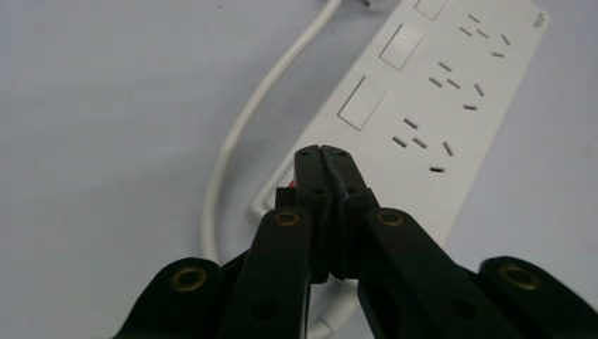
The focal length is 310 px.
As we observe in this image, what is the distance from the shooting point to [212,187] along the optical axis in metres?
0.14

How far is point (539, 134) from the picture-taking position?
0.659 ft

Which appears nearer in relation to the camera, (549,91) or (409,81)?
(409,81)

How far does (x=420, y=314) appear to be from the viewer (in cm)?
5.2

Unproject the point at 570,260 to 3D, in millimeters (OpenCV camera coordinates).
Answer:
(160, 53, 179)

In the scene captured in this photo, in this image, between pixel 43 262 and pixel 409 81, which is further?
pixel 409 81

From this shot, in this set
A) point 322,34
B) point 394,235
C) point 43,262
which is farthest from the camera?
point 322,34

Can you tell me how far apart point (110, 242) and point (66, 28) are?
119mm

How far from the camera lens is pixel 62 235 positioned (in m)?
0.14

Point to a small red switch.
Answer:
[292,184]

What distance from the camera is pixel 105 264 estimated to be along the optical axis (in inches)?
5.43

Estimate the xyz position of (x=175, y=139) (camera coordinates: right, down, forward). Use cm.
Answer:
(-6.4, -1.6, 15.9)

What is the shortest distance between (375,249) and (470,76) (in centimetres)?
14.8

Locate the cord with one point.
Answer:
[233, 141]

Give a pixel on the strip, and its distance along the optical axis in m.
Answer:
[453, 106], 0.166 m

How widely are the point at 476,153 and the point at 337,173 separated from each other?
0.11 meters

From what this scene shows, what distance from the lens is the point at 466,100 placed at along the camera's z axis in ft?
0.55

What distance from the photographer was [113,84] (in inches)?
6.35

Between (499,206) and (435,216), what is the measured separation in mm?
65

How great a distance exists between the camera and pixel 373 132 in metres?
0.15
